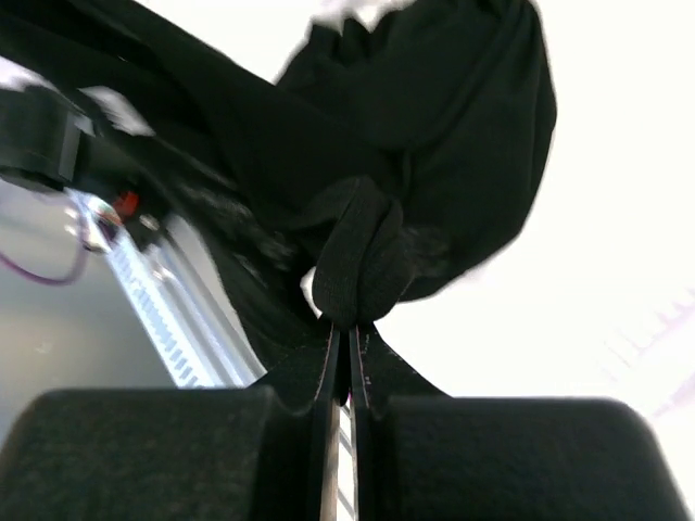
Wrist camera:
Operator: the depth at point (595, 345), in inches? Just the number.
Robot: 10.1
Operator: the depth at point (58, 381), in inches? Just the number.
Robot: 19.5
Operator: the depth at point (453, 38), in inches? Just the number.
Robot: 12.0
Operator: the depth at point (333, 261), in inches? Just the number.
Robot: 5.1
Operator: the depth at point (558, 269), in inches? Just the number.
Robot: 10.7
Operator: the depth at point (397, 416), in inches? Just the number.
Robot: 1.3
